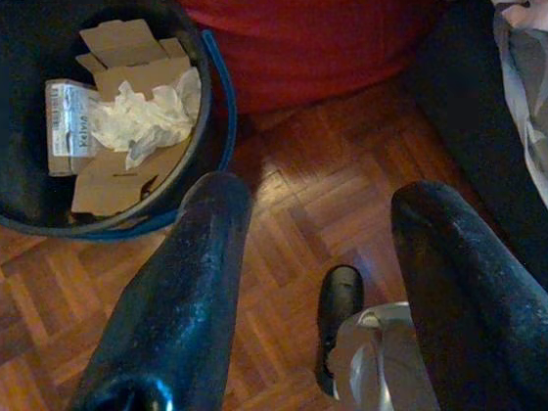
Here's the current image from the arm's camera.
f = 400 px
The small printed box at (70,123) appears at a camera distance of 21.1 in.
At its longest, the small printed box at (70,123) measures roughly 5.1 in.
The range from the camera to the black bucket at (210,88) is 16.3 in.
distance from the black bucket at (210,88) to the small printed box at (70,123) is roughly 9.8 in
